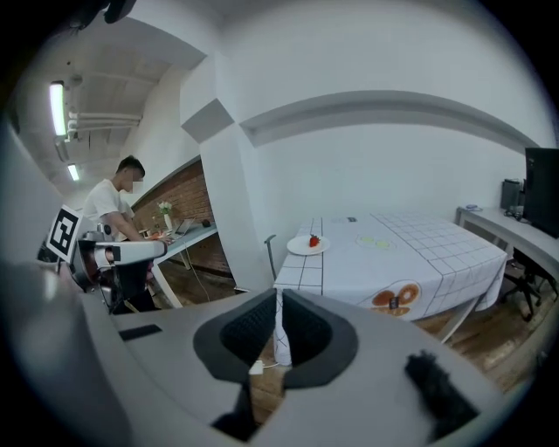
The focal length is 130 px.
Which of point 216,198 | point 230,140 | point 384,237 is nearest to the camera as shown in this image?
point 384,237

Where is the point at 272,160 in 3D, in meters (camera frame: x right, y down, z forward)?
(-0.057, -0.446, 0.865)

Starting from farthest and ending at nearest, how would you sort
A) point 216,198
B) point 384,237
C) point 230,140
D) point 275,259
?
point 275,259
point 216,198
point 230,140
point 384,237

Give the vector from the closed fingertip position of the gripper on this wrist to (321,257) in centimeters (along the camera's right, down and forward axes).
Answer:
(13.2, 5.0, 27.2)

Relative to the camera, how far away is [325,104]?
1.943 feet

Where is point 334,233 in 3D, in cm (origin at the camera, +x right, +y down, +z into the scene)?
(23.1, 4.1, 52.9)

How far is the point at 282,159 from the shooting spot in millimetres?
838

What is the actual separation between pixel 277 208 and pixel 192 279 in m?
1.68

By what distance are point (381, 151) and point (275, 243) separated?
992 millimetres

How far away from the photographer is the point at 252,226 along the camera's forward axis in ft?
2.99

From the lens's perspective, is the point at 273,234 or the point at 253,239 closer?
the point at 253,239

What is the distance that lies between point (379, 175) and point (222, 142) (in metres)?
1.03

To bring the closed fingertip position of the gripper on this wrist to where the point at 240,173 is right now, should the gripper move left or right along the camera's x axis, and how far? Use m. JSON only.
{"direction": "left", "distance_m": 0.250}

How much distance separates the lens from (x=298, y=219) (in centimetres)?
94.7

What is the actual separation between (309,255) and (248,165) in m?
0.73

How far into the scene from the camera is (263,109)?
0.65 m

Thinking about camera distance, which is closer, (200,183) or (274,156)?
(274,156)

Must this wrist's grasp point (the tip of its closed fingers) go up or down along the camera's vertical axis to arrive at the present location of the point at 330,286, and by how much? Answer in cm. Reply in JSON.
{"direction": "down", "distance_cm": 8.6}

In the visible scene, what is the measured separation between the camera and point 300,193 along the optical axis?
0.88 metres

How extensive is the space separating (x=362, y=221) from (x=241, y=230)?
0.80 m

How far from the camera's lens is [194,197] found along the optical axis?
1337mm

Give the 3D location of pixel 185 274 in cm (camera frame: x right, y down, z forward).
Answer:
(-150.8, 80.9, 175.9)

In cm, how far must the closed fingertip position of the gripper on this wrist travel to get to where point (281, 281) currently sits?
22.1

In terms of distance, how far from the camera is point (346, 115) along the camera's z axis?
599 millimetres

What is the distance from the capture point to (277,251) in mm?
1116

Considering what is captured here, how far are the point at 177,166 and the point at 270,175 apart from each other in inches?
40.83
